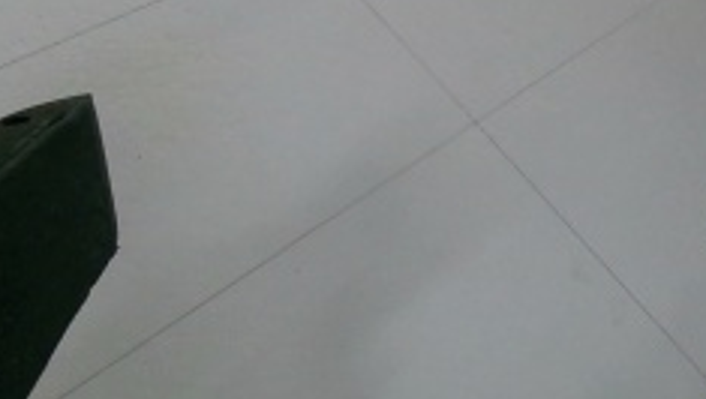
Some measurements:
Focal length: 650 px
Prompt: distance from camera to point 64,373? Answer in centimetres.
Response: 16 centimetres, roughly.

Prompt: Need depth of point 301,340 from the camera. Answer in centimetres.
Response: 17 centimetres, roughly.

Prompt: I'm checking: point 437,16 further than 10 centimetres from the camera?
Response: yes

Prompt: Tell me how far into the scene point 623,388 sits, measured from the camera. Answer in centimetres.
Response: I'd estimate 18 centimetres.

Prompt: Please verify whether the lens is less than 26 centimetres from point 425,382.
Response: yes

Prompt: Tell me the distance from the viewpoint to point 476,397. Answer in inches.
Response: Estimated at 7 inches.

